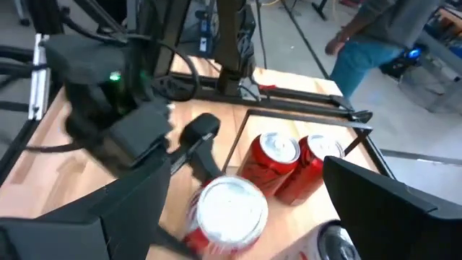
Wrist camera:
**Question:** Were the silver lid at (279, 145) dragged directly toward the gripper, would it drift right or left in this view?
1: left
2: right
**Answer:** 1

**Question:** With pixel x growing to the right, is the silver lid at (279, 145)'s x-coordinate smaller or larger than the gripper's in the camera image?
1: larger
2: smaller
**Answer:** 1

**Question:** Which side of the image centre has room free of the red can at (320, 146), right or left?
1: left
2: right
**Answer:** 1

